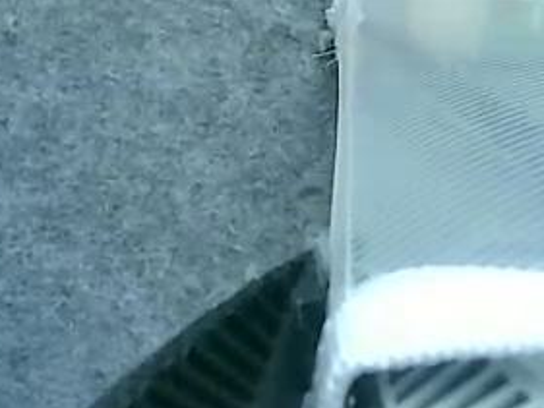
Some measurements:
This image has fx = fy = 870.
The camera is separated from the point at column 335, row 89 by eleven inches.
The range from the camera to the point at column 399, row 53 is ten inches.
Between the point at column 533, row 163 and the point at column 213, row 111, the lens is nearest to the point at column 533, row 163.
The vector from the point at column 213, row 111 to the point at column 31, row 115 has a length of two inches.
A straight line from the point at column 533, row 163 to the point at column 88, row 10 would be six inches long.
The point at column 293, row 238 has a depth from the camera of eleven inches.
The range from the camera to the point at column 31, row 115 is twelve inches.
The range from the camera to the point at column 88, row 10 is eleven inches.
